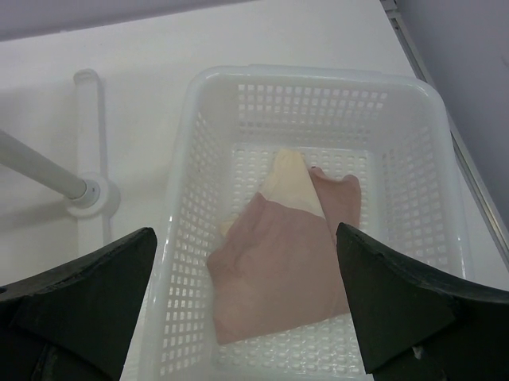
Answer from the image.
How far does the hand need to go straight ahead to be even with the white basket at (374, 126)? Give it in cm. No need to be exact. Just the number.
22
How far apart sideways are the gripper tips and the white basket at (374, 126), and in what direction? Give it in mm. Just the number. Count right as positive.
147
